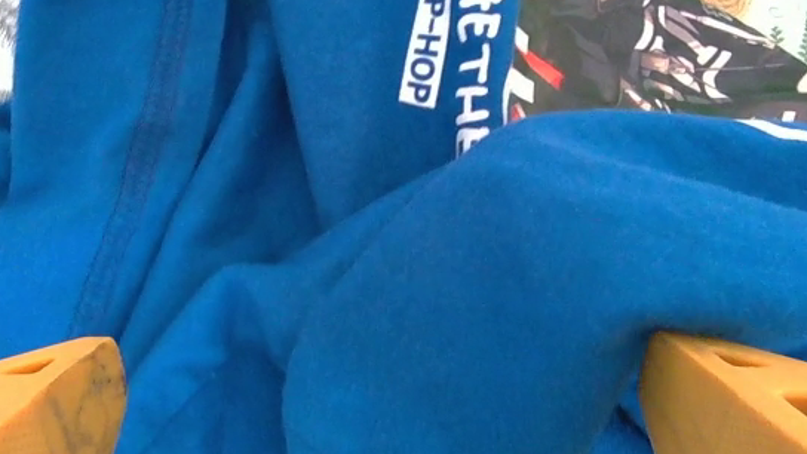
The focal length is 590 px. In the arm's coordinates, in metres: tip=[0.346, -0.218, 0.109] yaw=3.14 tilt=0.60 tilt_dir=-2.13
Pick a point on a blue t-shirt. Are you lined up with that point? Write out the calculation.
Blue t-shirt: at (367, 294)
Where the gripper would land, going straight down: (337, 326)
Offset right in the picture ≈ 0.006 m
Offset up in the picture ≈ 0.006 m
Picture right, in the arm's axes = (cos(yaw), sin(yaw)) = (cos(3.14), sin(3.14)) = (-1.000, 0.002)
Picture up, in the arm's axes = (-sin(yaw), cos(yaw)) = (-0.002, -1.000)
Move = offset right × picture right + offset up × picture up = 0.006 × (-1.000, 0.002) + 0.006 × (-0.002, -1.000) = (-0.006, -0.006) m
Goal = tip + move = (0.346, -0.218) + (-0.006, -0.006) = (0.340, -0.224) m
Distance to move = √((-0.006)² + (-0.006)²) = 0.008 m
Lined up (within 0.02 m)? 0.008 < 0.02, so yes
